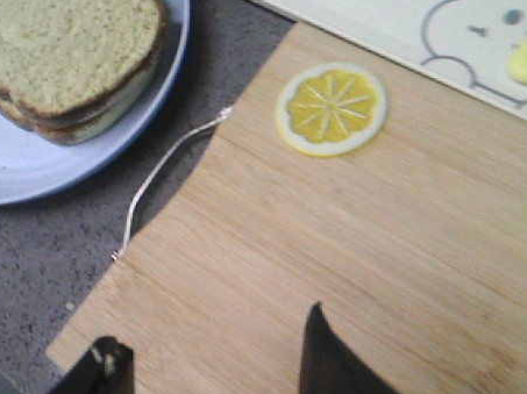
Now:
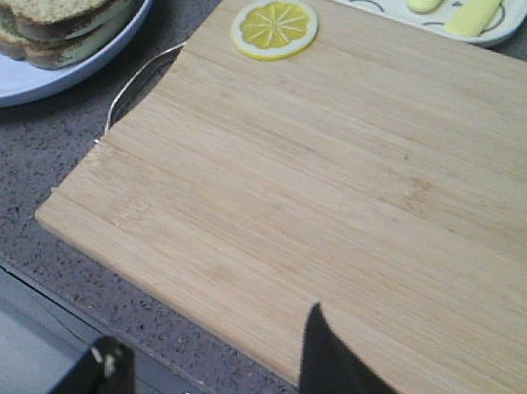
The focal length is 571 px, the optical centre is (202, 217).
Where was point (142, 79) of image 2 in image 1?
[167, 163]
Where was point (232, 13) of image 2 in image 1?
[278, 82]
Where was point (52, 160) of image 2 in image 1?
[67, 266]
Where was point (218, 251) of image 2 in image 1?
out of view
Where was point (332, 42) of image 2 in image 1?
[399, 135]
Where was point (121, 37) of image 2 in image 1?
[141, 122]
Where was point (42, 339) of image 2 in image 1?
hidden
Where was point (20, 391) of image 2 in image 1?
hidden
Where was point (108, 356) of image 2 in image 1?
on the gripper
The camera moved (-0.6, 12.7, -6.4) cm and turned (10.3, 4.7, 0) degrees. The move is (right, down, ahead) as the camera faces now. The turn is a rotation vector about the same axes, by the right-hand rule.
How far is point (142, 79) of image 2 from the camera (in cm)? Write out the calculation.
Match in image 1: (167, 163)
Lens distortion: small
Corrected for the turn = (167, 163) rotated by (-10.3, -4.7, 0) degrees = (120, 266)
Parallax in y = 266 - 79 = 187 px
Pixels from centre = 266 - 217 = 49 px
Depth = (focal length * move down - pixels from centre * move ahead) / parallax = (571 * 12.7 - 49 * (-6.4)) / 187 = (7251.7 - (-313.6)) / 187 = 7565.3 / 187 = 40.5 cm
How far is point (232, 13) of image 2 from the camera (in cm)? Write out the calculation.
Match in image 1: (278, 82)
Lens distortion: small
Corrected for the turn = (278, 82) rotated by (-10.3, -4.7, 0) degrees = (229, 188)
Parallax in y = 188 - 13 = 175 px
Pixels from centre = 188 - 217 = -29 px
Depth = (focal length * move down - pixels from centre * move ahead) / parallax = (571 * 12.7 - (-29) * (-6.4)) / 175 = (7251.7 - 185.6) / 175 = 7066.1 / 175 = 40.4 cm
